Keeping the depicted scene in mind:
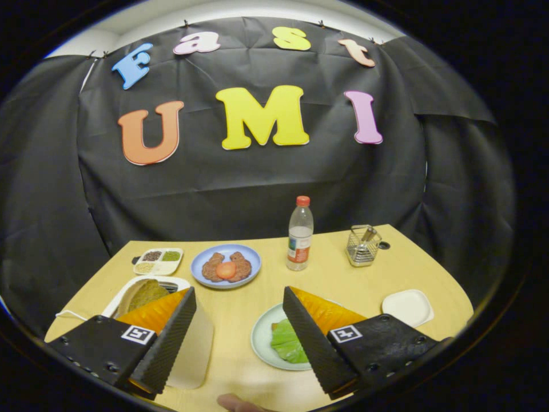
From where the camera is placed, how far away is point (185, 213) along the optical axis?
730mm

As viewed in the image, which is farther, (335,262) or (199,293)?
(335,262)

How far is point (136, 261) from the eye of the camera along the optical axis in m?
0.466

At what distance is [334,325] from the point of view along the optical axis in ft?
0.270

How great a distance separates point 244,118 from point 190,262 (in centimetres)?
65.2

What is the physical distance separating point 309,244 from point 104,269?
676mm

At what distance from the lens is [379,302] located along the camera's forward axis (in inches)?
12.74

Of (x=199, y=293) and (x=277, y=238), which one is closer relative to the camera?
(x=199, y=293)

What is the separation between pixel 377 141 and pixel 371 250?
0.615 m

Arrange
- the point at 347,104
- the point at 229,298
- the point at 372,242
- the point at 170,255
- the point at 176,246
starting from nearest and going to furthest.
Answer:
the point at 229,298 < the point at 372,242 < the point at 170,255 < the point at 176,246 < the point at 347,104

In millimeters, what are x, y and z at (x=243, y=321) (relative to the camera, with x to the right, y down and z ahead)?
(-52, 271, 303)

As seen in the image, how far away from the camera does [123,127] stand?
21.57 inches

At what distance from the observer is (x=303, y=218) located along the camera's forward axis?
445mm

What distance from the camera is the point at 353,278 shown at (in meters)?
0.438

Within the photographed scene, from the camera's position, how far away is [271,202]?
2.564 feet

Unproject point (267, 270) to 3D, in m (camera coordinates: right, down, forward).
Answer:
(-0.014, 0.209, 0.495)

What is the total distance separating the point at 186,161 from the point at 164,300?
0.700m

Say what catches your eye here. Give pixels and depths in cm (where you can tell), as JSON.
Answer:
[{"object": "blue plate", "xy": [200, 264], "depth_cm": 47.9}, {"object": "wire holder", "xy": [363, 246]}, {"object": "red cap", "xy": [303, 201], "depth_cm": 43.7}, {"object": "pale green plate", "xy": [259, 337], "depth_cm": 24.7}, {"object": "small white dish", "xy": [407, 306]}, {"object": "wooden table", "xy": [240, 321], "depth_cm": 30.2}]
